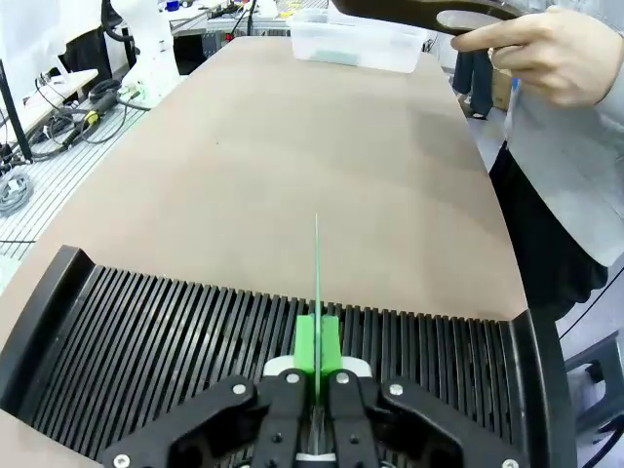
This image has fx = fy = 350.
Query: What is the depth value of the surface at (584, 183)? No need to be exact.
Result: It's 34 cm away.
Query: Can you tell if the surface at (69, 385) is more than 37 cm away from the camera? Yes or no?
Result: No.
Query: is the surface at (552, 192) more distant from the lens than the rack located at (176, 341)
Yes or no?
Result: Yes.
Query: Need to know the nearer one: the surface at (298, 159) or the surface at (234, 243).
Result: The surface at (234, 243) is nearer.
Query: which is deeper the surface at (229, 27) or the surface at (541, 349)
Result: The surface at (229, 27) sits farther back.
